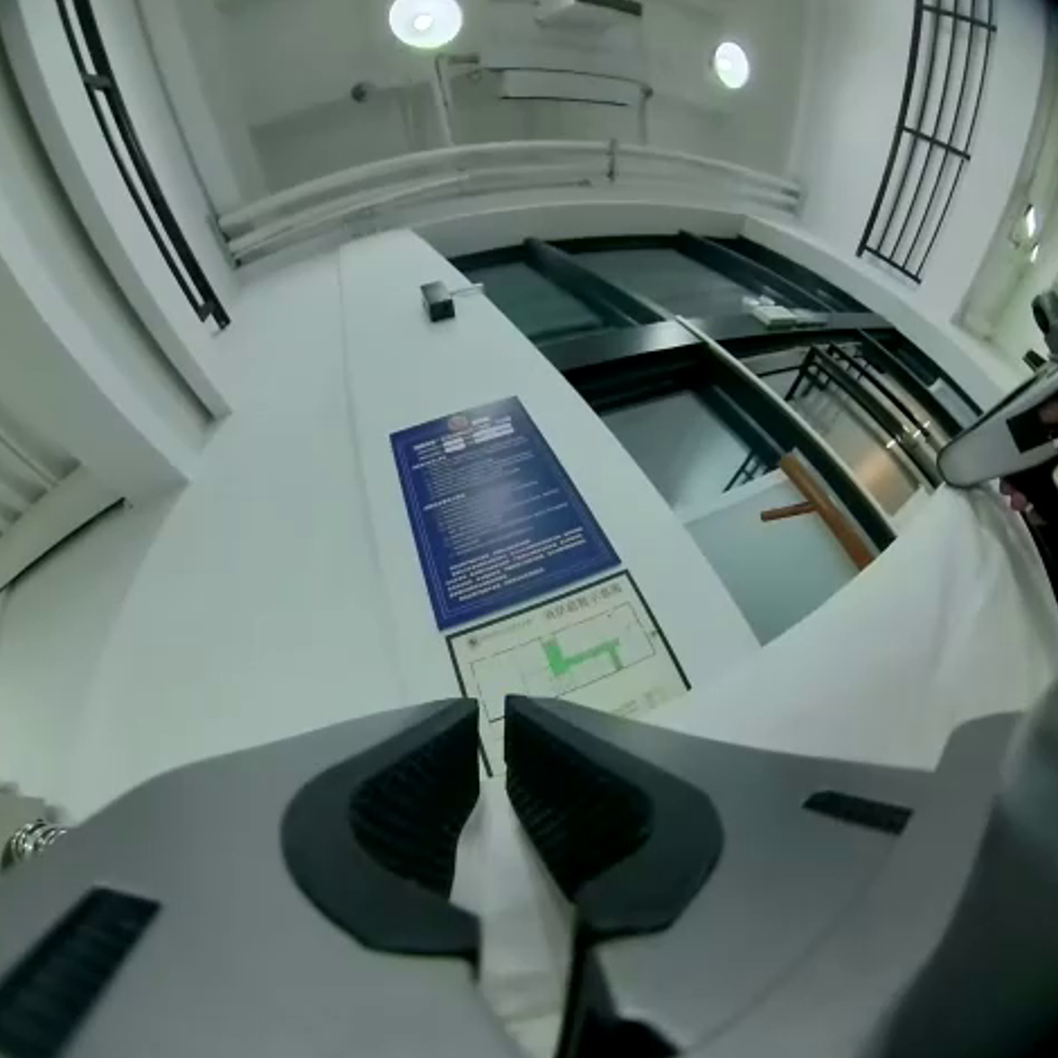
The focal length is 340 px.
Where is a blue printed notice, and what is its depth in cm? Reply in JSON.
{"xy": [505, 532], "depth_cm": 56.9}
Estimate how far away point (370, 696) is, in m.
0.454
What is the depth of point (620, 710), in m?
0.413
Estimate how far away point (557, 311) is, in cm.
193.8
